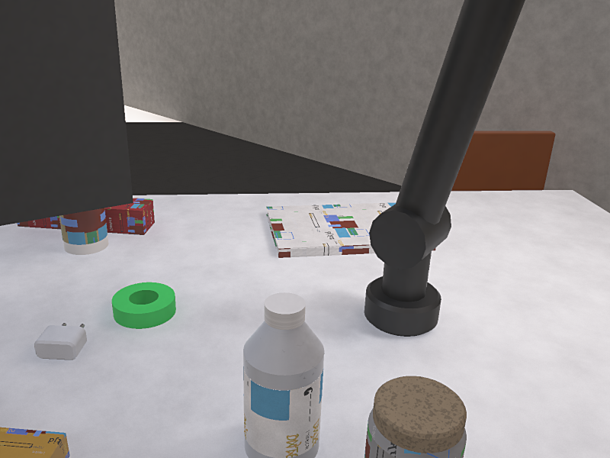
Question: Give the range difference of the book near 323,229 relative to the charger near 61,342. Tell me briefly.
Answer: 284 millimetres.

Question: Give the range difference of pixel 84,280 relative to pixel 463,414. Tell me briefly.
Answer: 342 millimetres.

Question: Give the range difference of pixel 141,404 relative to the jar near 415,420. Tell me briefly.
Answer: 152 millimetres.

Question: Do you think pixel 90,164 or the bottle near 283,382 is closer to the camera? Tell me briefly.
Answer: I'd say the bottle near 283,382.

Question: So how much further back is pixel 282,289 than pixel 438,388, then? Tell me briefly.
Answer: I'd say 316 millimetres.

